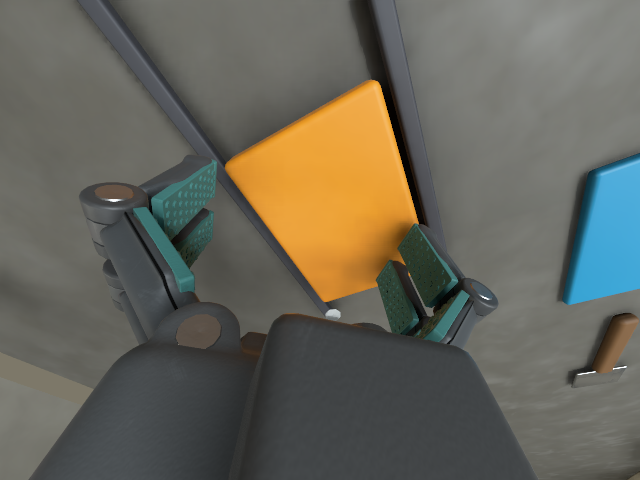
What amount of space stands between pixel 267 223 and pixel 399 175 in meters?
0.083

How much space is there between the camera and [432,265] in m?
0.109

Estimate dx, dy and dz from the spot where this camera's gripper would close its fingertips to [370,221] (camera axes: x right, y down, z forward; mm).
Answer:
(37, -6, 5)

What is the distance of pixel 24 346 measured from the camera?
293mm

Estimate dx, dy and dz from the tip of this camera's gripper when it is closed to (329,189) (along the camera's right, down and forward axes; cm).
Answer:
(1.1, -2.3, -0.7)

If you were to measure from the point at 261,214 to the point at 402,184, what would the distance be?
0.085 metres

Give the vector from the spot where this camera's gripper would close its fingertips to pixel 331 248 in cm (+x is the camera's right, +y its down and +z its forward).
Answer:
(1.4, 1.2, 1.8)

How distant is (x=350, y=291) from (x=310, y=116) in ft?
0.415

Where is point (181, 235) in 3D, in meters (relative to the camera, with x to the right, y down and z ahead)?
(-0.065, -0.002, 0.105)

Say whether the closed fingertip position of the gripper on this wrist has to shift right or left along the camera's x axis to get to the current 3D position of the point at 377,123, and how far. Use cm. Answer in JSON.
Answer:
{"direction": "right", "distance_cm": 3.4}

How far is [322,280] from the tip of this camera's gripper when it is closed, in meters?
0.052

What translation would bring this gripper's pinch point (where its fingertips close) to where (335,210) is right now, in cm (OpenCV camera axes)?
(1.5, -1.2, 0.1)

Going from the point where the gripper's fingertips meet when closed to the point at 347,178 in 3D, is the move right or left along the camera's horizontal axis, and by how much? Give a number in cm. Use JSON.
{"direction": "right", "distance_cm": 2.1}

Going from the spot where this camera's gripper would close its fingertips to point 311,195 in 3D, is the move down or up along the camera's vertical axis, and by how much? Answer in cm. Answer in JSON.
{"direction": "up", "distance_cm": 2.0}

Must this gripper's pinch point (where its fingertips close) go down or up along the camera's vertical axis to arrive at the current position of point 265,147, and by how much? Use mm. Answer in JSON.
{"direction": "up", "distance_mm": 42}

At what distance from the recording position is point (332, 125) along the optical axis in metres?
0.109

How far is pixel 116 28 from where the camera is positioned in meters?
0.104

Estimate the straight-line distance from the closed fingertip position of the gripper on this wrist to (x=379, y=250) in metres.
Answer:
0.052

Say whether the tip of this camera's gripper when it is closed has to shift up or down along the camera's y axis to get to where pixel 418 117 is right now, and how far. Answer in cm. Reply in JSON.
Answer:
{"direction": "up", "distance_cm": 6.2}

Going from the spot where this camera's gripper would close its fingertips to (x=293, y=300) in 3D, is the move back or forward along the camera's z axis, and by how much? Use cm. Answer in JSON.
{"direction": "forward", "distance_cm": 9.8}
